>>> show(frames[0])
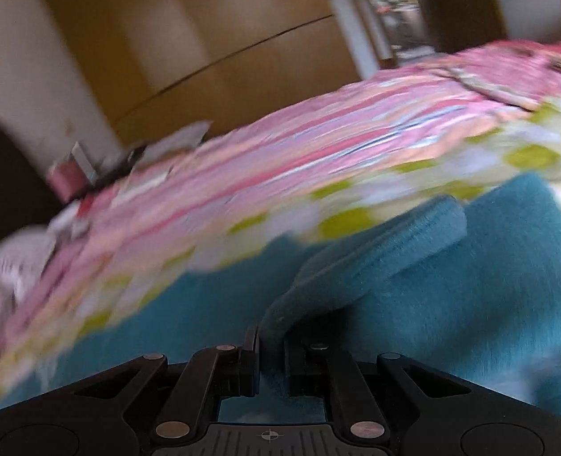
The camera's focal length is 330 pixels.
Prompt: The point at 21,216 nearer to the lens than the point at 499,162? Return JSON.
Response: {"answer": false}

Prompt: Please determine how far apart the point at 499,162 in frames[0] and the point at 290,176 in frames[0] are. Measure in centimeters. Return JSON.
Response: {"answer_cm": 29.6}

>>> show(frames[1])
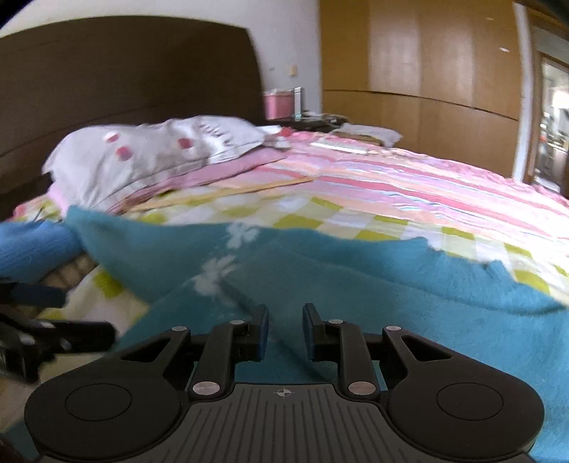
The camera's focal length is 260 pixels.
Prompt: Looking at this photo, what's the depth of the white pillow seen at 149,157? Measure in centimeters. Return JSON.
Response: {"answer_cm": 47.2}

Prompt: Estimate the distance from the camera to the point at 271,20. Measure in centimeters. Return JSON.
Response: {"answer_cm": 121.6}

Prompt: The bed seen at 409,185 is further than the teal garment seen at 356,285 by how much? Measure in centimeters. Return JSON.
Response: {"answer_cm": 33.2}

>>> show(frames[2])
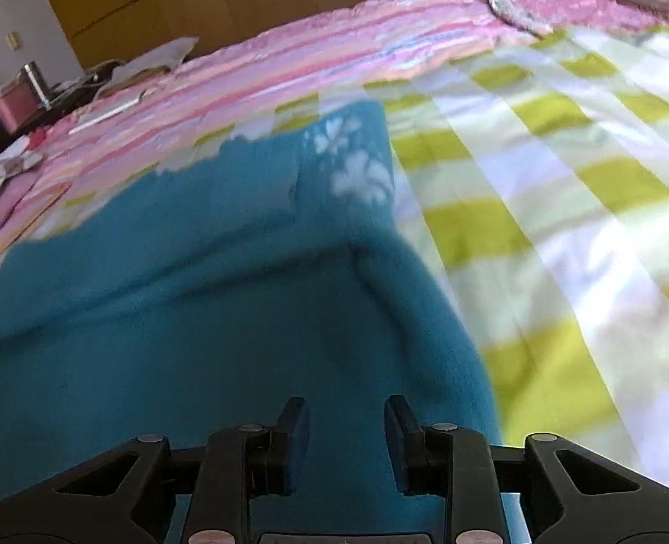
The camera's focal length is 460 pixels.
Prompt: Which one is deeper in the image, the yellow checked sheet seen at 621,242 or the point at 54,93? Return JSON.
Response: {"answer": "point at 54,93"}

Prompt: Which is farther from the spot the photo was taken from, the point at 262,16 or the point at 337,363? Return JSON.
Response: {"answer": "point at 262,16"}

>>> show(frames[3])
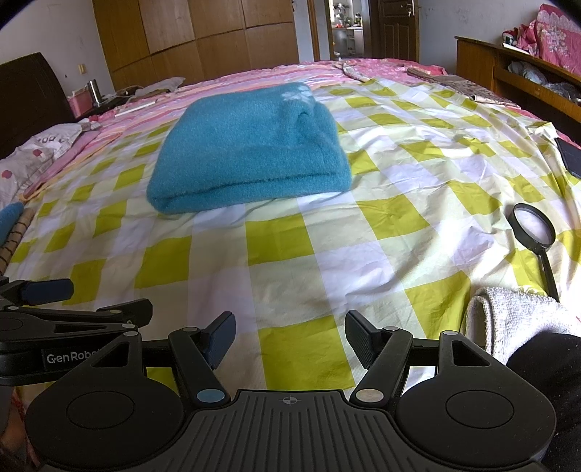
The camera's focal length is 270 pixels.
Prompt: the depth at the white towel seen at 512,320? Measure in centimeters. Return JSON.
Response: {"answer_cm": 13.3}

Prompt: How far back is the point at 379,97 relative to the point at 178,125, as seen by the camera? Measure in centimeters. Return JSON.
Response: {"answer_cm": 19.3}

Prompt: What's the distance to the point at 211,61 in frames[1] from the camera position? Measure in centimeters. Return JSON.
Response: {"answer_cm": 91.6}

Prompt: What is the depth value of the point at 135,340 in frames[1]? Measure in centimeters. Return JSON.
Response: {"answer_cm": 16.4}

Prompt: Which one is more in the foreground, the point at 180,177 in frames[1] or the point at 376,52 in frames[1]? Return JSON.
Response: {"answer": "point at 180,177 in frames[1]"}

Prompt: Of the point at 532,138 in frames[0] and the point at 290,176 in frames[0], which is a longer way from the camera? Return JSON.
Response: {"answer": "point at 290,176 in frames[0]"}

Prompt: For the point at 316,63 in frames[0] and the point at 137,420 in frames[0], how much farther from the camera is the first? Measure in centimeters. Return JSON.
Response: {"answer_cm": 178.6}

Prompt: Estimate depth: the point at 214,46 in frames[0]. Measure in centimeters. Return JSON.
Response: {"answer_cm": 175.9}

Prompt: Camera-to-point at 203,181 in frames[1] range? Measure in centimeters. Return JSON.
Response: {"answer_cm": 57.2}

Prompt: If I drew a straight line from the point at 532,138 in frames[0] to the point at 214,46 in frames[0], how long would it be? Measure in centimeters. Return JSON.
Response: {"answer_cm": 189.1}

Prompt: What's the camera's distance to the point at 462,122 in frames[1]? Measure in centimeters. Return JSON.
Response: {"answer_cm": 143.4}

